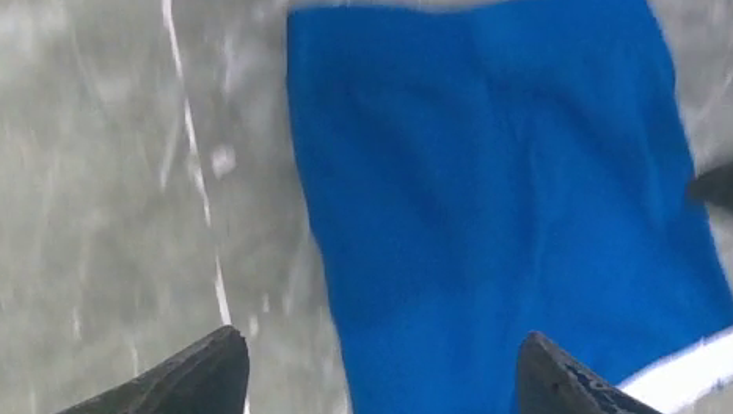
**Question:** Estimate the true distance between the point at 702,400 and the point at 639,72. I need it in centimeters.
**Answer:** 15.6 cm.

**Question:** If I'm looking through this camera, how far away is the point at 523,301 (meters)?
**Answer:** 0.263 m.

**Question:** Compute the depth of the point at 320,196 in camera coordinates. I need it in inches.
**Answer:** 9.7 in.

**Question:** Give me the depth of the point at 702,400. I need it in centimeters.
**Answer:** 30.6 cm.

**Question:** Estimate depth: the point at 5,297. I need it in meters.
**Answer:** 0.225 m.

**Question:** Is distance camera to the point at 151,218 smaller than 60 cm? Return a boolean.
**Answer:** True

